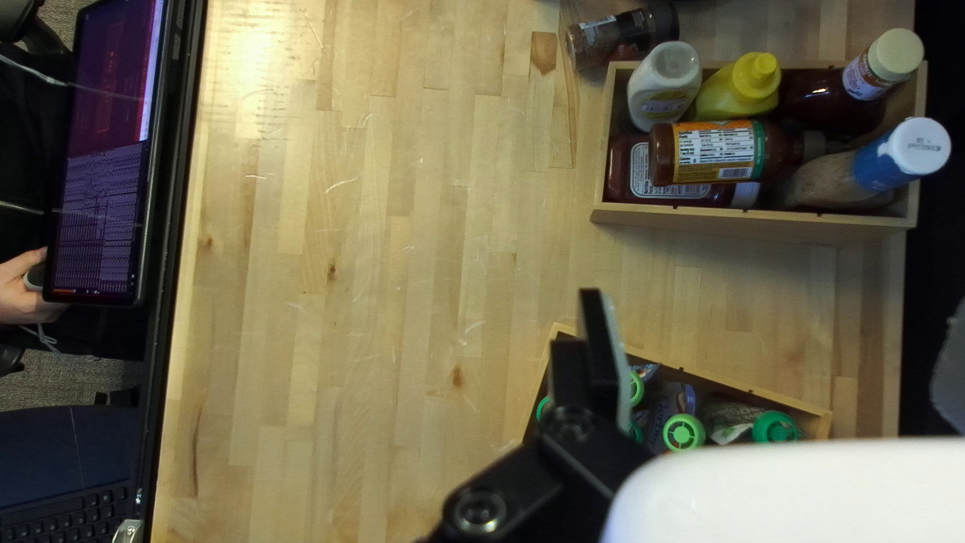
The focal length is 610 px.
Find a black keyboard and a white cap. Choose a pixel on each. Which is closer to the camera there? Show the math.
Black keyboard: pixel (57, 528), depth ≈ 80.1 cm
White cap: pixel (918, 144), depth ≈ 42.7 cm
Depths: 42.7 < 80.1
Closer to the camera: white cap
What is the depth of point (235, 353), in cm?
63.8
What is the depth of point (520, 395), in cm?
63.4
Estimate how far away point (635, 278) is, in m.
0.640
